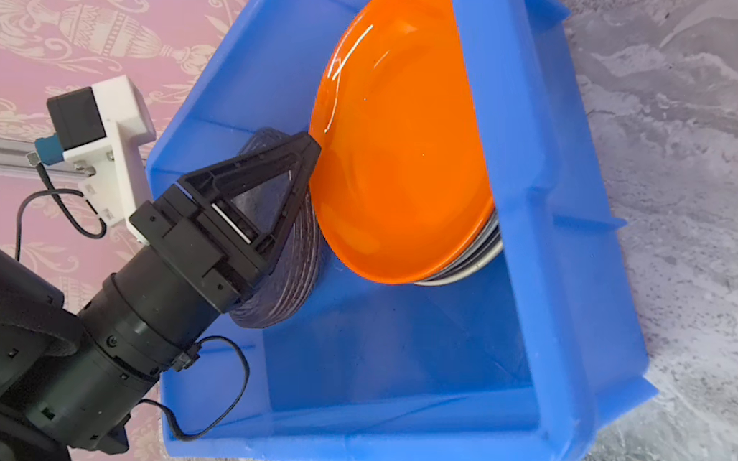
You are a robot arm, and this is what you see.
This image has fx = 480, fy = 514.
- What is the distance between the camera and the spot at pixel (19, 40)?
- 0.524 meters
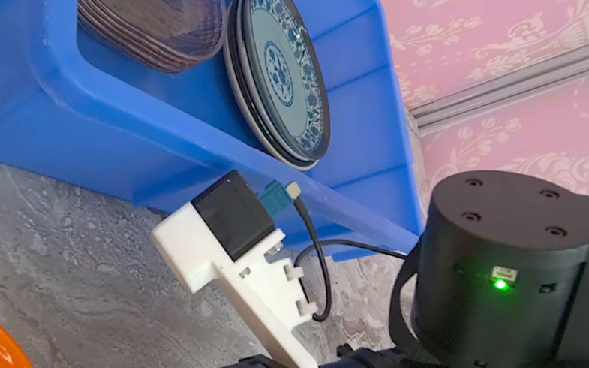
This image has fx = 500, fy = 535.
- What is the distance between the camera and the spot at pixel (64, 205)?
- 0.254 meters
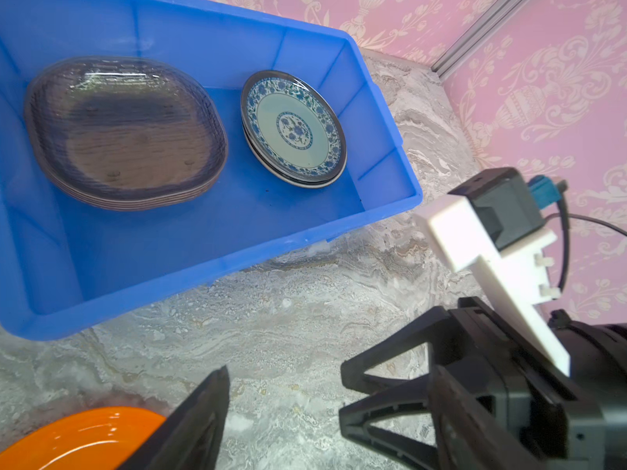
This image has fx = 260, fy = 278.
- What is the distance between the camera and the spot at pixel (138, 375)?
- 0.235 meters
